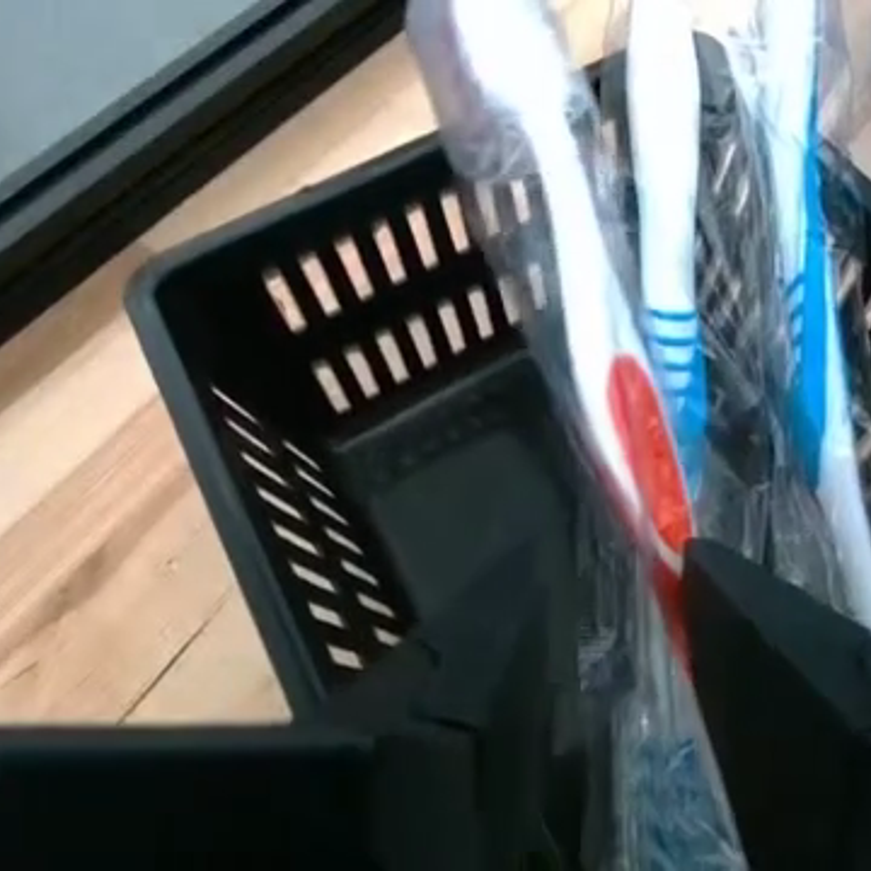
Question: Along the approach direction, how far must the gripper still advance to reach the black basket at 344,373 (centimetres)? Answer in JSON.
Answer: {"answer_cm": 5.4}

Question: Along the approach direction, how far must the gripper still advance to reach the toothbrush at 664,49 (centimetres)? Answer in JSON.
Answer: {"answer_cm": 4.6}

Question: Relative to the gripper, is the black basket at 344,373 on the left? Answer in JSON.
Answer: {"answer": true}

